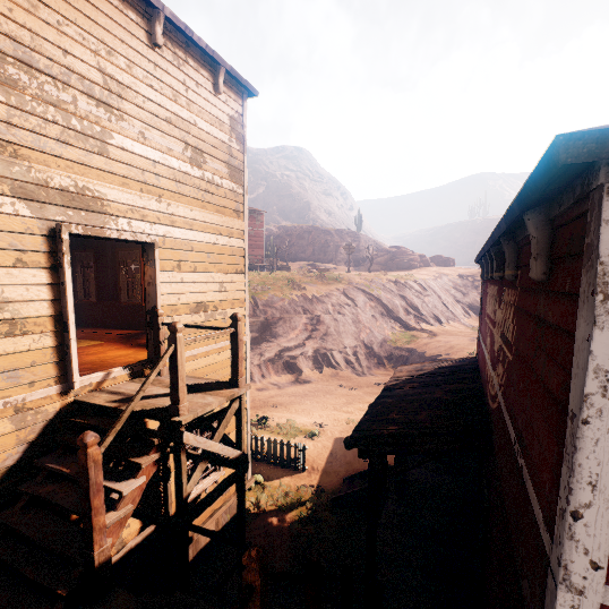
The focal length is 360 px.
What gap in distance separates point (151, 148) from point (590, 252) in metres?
6.68

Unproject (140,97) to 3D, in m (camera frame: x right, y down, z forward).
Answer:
(-2.77, -3.45, 6.26)

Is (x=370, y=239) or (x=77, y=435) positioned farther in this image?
(x=370, y=239)

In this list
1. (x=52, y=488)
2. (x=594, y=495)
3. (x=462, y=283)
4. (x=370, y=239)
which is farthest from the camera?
(x=370, y=239)

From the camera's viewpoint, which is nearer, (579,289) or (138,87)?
(579,289)

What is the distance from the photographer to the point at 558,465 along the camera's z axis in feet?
6.73

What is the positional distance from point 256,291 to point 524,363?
2541cm

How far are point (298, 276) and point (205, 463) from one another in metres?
29.7

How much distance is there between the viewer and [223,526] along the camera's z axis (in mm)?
8921

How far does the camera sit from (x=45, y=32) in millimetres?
4839

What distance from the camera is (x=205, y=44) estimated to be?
7391 millimetres

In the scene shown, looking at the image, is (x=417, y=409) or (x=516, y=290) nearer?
(x=516, y=290)

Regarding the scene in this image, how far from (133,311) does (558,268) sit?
11002 mm

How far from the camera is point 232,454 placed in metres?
5.40

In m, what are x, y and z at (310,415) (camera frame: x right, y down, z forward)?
(0.27, 5.39, 17.05)

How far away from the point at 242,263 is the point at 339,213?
72.7m

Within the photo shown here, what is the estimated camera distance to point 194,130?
7487 mm

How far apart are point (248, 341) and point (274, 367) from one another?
14.8 m

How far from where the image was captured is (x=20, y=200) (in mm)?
4553

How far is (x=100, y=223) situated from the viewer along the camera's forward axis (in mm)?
5554

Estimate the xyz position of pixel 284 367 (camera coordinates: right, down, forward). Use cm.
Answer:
(-138, 433, 2422)

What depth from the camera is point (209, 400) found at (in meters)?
5.07

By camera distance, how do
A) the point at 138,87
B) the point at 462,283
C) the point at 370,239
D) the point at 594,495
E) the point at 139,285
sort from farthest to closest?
the point at 370,239, the point at 462,283, the point at 139,285, the point at 138,87, the point at 594,495
